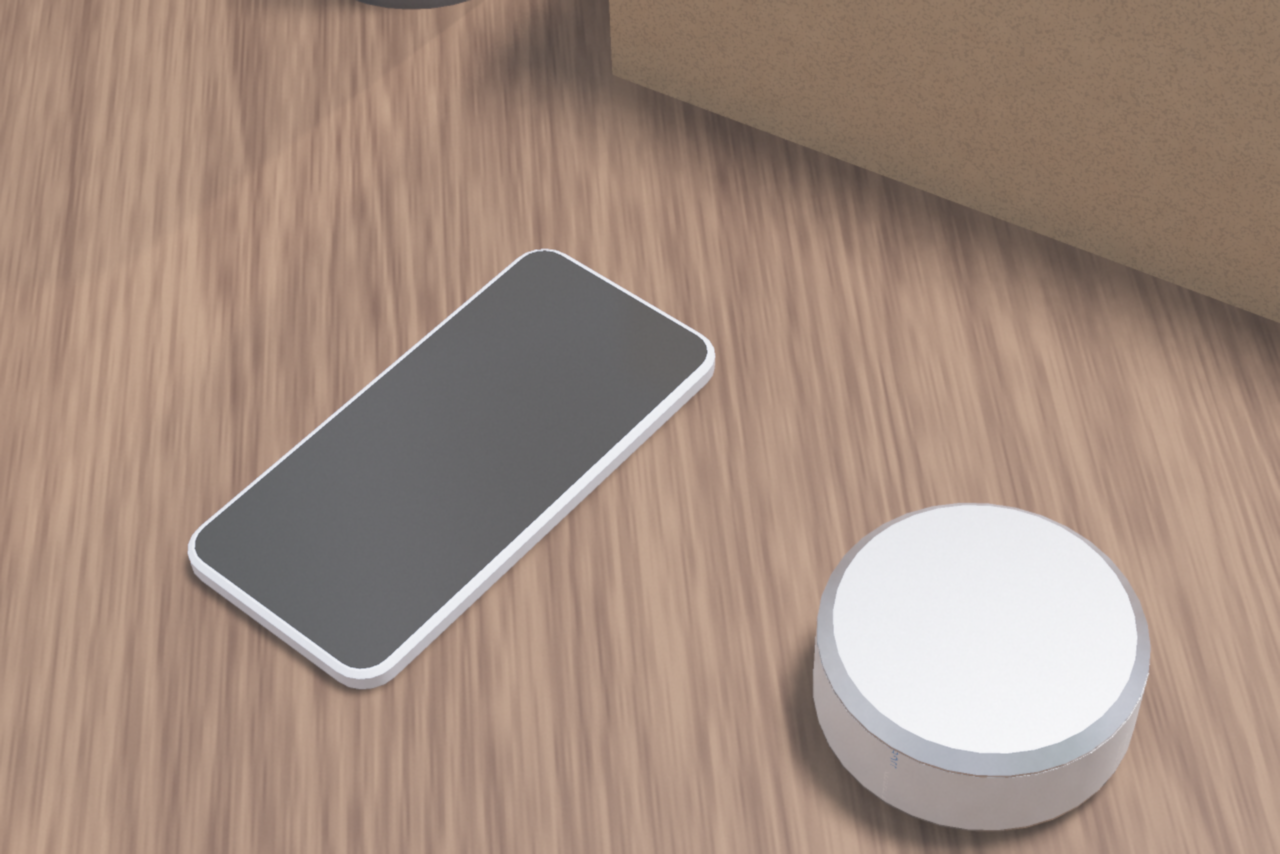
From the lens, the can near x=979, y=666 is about 57 cm away.
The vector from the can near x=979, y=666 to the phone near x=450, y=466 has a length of 17 cm.
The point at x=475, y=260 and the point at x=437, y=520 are 11 cm apart.
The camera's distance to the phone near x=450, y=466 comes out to 65 cm.
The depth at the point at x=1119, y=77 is 66 cm.
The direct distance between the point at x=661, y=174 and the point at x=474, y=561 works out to 17 cm.
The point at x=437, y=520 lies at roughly 64 cm from the camera.
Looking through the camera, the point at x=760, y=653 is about 62 cm away.
